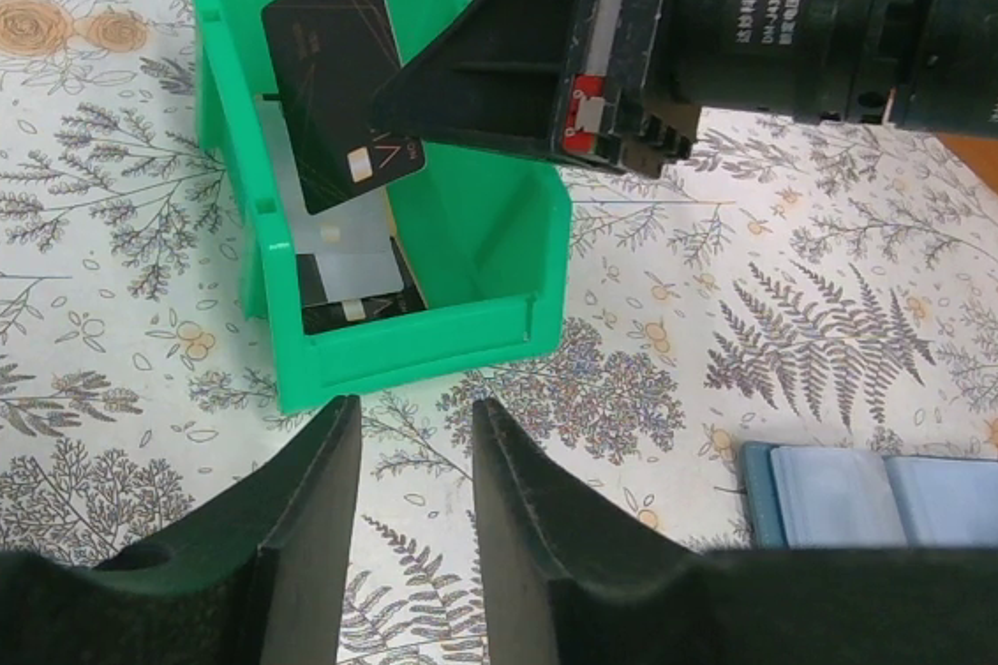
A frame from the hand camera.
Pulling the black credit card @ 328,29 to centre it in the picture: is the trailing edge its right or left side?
left
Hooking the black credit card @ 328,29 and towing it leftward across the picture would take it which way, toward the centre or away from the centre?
away from the centre
